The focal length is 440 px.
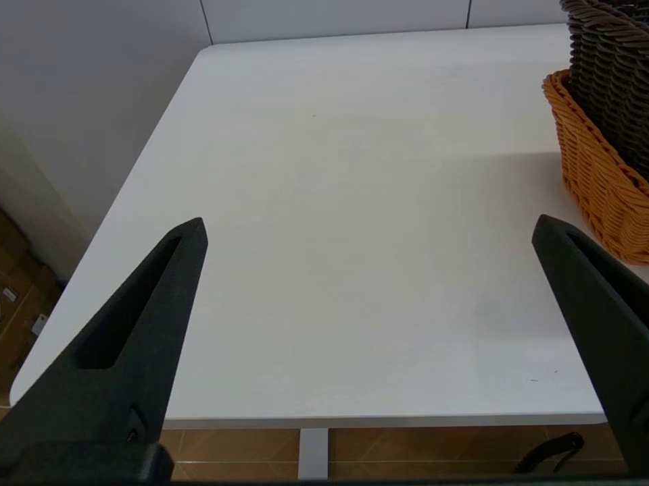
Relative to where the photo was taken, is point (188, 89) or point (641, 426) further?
point (188, 89)

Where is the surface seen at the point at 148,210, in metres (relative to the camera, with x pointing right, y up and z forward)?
(-0.168, 0.031, 0.424)

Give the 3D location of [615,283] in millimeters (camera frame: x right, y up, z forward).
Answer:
(65, -9, 93)

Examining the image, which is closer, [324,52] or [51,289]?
[324,52]

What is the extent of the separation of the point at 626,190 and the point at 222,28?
595 millimetres

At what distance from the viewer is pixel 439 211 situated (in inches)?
15.39

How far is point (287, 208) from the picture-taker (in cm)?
41.0

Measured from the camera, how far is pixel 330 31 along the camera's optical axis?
669 millimetres

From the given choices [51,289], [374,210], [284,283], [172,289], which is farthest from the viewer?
[51,289]

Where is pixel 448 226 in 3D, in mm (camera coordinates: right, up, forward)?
(109, 15, 378)

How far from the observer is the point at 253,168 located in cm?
45.8

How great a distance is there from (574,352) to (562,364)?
14mm

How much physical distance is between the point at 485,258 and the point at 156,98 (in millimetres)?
623

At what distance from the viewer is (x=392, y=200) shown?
40.6 centimetres

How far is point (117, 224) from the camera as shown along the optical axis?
0.413m

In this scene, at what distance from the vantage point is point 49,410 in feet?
0.221

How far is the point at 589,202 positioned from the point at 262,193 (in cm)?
29.5

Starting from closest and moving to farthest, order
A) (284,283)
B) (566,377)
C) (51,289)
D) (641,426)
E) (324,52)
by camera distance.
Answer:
(641,426) → (566,377) → (284,283) → (324,52) → (51,289)

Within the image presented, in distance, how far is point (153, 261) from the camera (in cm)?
10.0

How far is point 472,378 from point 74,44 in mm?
735

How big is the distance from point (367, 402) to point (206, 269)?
17.4cm

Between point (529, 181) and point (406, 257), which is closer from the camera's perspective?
point (406, 257)

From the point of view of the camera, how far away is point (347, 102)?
0.534m
